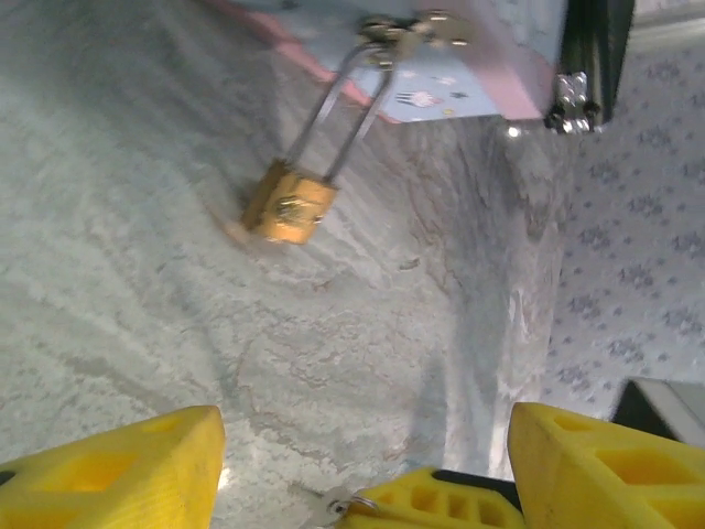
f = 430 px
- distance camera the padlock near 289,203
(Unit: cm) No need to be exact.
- Around 14 cm.
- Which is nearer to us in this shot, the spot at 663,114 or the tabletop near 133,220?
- Should be the tabletop near 133,220.
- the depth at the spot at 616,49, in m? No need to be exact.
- About 0.40 m.
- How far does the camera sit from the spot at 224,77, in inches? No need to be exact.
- 5 in or so.
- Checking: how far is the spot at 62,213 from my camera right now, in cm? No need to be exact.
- 11 cm, roughly.
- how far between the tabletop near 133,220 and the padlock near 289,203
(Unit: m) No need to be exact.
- It comes to 0.05 m.
